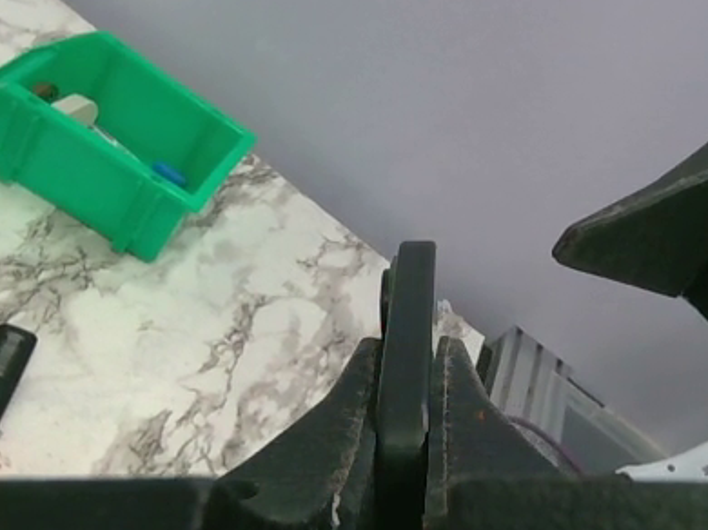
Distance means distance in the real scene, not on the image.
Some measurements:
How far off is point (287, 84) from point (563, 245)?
about 527 mm
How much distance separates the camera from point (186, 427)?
about 492 mm
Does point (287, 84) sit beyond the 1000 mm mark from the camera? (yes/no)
no
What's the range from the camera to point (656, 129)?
about 604 mm
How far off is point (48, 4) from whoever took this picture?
about 688 mm
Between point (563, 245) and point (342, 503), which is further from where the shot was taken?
point (563, 245)
